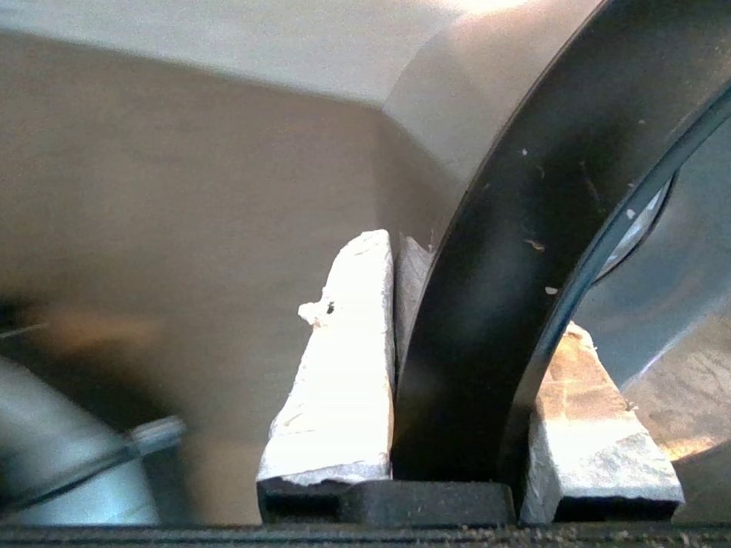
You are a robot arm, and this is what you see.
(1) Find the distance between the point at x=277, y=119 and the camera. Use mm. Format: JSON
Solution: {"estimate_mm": 711}
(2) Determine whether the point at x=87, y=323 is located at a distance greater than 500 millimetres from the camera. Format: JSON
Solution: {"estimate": true}
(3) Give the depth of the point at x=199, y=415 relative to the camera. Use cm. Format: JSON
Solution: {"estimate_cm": 79.1}
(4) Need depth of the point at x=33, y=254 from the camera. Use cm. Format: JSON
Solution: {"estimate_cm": 69.9}
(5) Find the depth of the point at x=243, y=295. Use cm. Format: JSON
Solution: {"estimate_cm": 75.3}
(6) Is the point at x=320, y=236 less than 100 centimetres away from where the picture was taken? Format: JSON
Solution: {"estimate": true}
